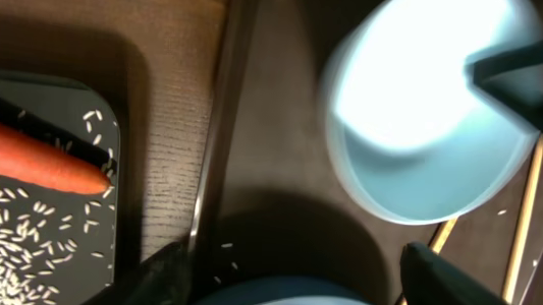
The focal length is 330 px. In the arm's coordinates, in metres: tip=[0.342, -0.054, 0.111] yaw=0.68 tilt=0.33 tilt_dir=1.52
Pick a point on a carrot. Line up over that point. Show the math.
Carrot: pixel (5, 153)
Going straight down, the gripper lands at: (253, 156)
Error right in the image ≈ -0.126 m
Error up in the image ≈ 0.012 m
Image right, in the arm's axes = (cos(yaw), sin(yaw)) = (cos(0.68), sin(0.68)) = (0.778, 0.629)
Image up, in the arm's axes = (-sin(yaw), cos(yaw)) = (-0.629, 0.778)
Move = error right × image right + error up × image up = -0.126 × (0.778, 0.629) + 0.012 × (-0.629, 0.778) = (-0.106, -0.070) m
Target = tip + move = (0.342, -0.054) + (-0.106, -0.070) = (0.236, -0.124) m
Distance to move = √((-0.106)² + (-0.070)²) = 0.127 m
Lined up to begin with (within 0.02 m)? 0.127 ≥ 0.02, so no
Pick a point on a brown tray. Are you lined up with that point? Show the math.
Brown tray: pixel (275, 208)
Going straight down, the gripper lands at: (253, 156)
Error right in the image ≈ 0.014 m
Error up in the image ≈ -0.036 m
Image right, in the arm's axes = (cos(yaw), sin(yaw)) = (cos(0.68), sin(0.68)) = (0.778, 0.629)
Image up, in the arm's axes = (-sin(yaw), cos(yaw)) = (-0.629, 0.778)
Move = error right × image right + error up × image up = 0.014 × (0.778, 0.629) + (-0.036) × (-0.629, 0.778) = (0.034, -0.019) m
Target = tip + move = (0.342, -0.054) + (0.034, -0.019) = (0.376, -0.073) m
Distance to move = √(0.034² + (-0.019)²) = 0.039 m
Lined up (within 0.02 m)? 0.039 ≥ 0.02, so no
